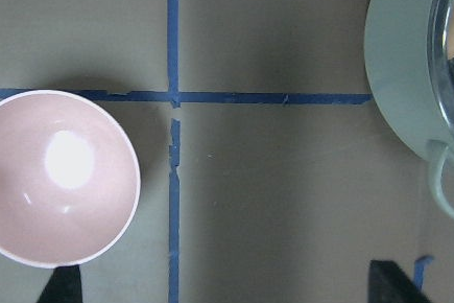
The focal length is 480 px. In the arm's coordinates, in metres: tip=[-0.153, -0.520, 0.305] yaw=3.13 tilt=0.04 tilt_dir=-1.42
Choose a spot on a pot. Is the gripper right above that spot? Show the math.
Pot: at (443, 80)
Where the gripper would land: (202, 139)
Error right in the image ≈ 0.157 m
Error up in the image ≈ 0.057 m
Image right, in the arm's axes = (cos(yaw), sin(yaw)) = (cos(3.13), sin(3.13)) = (-1.000, 0.012)
Image up, in the arm's axes = (-sin(yaw), cos(yaw)) = (-0.012, -1.000)
Move = error right × image right + error up × image up = 0.157 × (-1.000, 0.012) + 0.057 × (-0.012, -1.000) = (-0.158, -0.055) m
Goal = tip + move = (-0.153, -0.520) + (-0.158, -0.055) = (-0.311, -0.575) m
Length of the move = √((-0.158)² + (-0.055)²) = 0.167 m
Lined up (within 0.02 m)? 0.167 ≥ 0.02, so no
